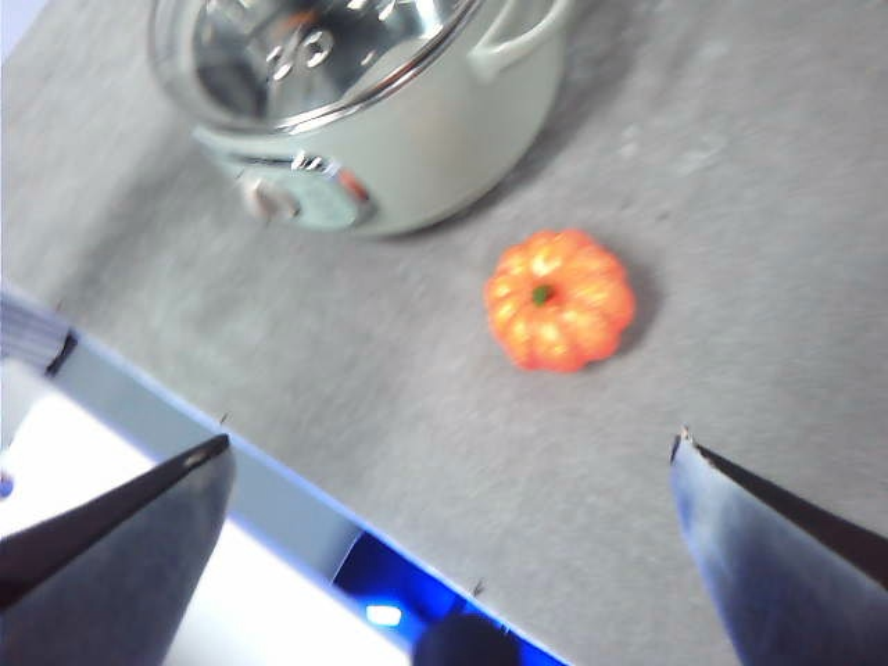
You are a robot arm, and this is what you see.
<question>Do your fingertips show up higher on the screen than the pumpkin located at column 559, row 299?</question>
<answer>No.</answer>
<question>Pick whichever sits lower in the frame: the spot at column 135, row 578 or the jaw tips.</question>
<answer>The spot at column 135, row 578.</answer>
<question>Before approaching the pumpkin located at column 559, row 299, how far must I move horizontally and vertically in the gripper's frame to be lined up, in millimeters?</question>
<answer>Right: 57 mm and down: 33 mm.</answer>
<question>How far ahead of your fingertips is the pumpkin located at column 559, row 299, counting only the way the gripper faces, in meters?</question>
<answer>About 0.20 m.</answer>
